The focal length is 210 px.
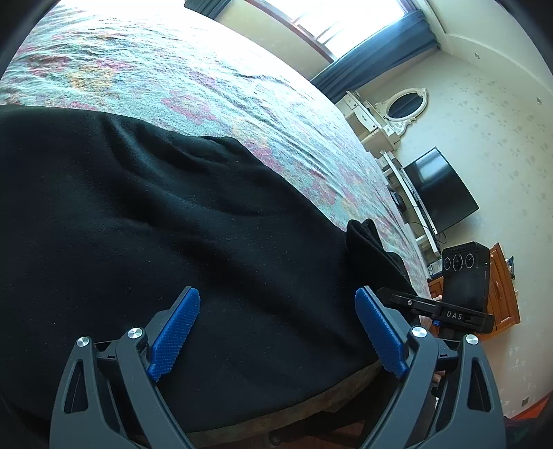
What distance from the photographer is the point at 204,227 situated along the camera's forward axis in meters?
0.138

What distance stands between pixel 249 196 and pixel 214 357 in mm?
133

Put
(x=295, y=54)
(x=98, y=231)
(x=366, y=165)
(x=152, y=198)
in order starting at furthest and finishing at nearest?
(x=295, y=54) > (x=366, y=165) > (x=152, y=198) > (x=98, y=231)

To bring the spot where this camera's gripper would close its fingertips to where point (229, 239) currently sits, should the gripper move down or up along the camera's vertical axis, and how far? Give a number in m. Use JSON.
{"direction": "up", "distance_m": 0.030}

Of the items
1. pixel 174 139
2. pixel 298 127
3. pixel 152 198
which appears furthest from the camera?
pixel 298 127

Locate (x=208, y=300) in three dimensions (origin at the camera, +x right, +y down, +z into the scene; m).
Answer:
(-0.041, 0.042, 0.120)

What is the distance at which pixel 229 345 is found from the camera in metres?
0.112

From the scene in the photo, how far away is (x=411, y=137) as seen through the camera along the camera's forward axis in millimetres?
2125

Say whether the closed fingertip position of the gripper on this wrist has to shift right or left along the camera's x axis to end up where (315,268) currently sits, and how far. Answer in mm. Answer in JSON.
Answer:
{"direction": "right", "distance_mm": 38}

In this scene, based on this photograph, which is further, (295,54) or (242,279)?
(295,54)

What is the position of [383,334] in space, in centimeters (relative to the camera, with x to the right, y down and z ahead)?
(4.6, 4.4, 7.4)

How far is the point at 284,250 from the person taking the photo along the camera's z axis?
0.597 feet

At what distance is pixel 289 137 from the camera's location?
356 millimetres

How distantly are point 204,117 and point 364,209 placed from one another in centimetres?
40.1

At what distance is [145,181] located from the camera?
12.4cm

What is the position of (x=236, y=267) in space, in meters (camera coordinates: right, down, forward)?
(-0.027, 0.024, 0.141)

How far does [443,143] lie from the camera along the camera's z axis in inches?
69.38

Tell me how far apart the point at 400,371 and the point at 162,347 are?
91 millimetres

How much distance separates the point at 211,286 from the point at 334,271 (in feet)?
0.435

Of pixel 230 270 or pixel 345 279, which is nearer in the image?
pixel 230 270

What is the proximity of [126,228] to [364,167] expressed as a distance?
2.744ft

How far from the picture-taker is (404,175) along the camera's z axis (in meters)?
1.922

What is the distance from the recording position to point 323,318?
169mm

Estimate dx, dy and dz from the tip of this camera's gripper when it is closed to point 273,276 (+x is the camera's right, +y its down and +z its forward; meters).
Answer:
(-0.002, -0.001, 0.028)

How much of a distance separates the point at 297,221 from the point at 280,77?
740 millimetres

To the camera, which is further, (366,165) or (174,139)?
(366,165)

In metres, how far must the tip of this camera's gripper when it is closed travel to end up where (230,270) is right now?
0.033
